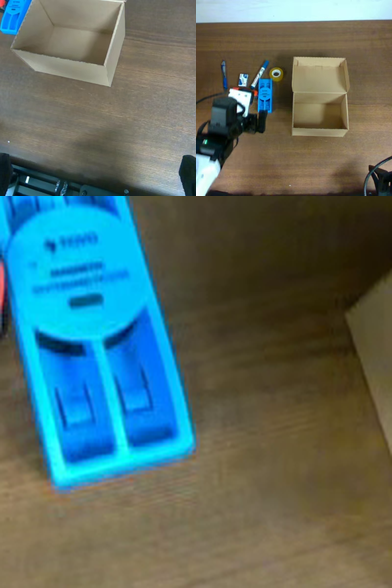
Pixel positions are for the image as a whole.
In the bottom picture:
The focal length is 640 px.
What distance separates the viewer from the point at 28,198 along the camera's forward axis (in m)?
0.253

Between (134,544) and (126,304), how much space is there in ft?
0.287

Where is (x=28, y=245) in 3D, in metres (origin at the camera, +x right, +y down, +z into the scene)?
(-0.062, -0.054, 0.228)

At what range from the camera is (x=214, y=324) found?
264 mm

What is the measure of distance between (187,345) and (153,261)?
39 millimetres

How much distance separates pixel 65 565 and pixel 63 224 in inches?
4.93

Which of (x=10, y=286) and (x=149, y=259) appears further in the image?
(x=149, y=259)

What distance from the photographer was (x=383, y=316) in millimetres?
251

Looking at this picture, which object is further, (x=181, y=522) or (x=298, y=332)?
(x=298, y=332)

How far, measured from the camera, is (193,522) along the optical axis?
0.242 metres

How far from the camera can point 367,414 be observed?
0.883ft

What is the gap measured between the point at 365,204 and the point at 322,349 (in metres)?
0.076

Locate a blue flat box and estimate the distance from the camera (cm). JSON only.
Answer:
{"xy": [90, 302], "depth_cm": 22.7}

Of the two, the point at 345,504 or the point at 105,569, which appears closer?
the point at 105,569

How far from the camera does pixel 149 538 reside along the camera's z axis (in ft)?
0.777

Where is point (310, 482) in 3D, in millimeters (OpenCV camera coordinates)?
(44, 35, 256)

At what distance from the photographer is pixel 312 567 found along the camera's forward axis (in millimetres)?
247

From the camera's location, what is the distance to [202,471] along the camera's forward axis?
0.813 feet
